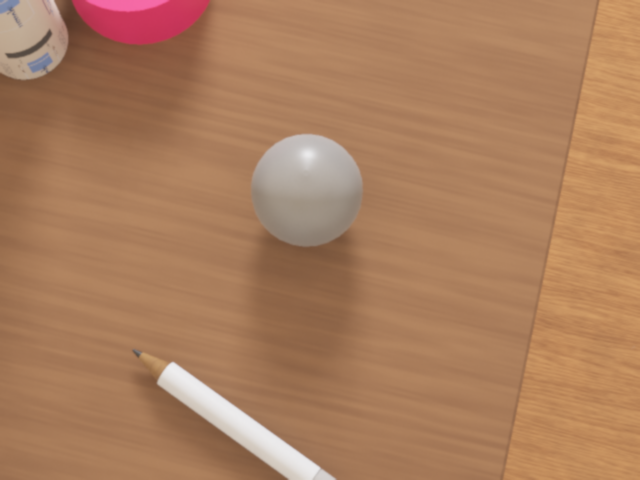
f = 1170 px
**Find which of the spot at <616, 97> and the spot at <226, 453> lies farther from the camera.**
The spot at <616, 97>.

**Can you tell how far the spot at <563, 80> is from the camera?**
0.75 m.

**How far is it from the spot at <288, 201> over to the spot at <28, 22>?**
0.19 m.

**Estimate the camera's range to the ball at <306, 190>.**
0.67 m.

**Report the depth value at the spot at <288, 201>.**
0.67 m.

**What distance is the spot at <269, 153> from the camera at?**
0.69 m.

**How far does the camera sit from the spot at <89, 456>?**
0.69 m.

